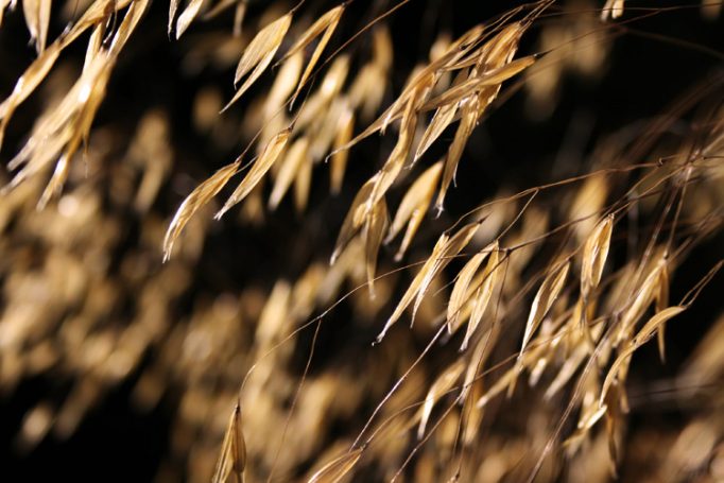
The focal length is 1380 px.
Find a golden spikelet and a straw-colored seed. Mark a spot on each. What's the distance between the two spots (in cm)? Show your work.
Golden spikelet: pixel (196, 204), depth ≈ 31.7 cm
Straw-colored seed: pixel (374, 239), depth ≈ 33.6 cm
Difference in the image plane ≈ 4.2 cm
Depth difference = 33.6 - 31.7 = 1.9 cm
Distance = √(difference in the image plane² + depth difference²) = √(4.2² + 1.9²) = 4.6 cm
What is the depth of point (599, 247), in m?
0.32
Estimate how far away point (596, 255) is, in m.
0.32
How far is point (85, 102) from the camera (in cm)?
33.0
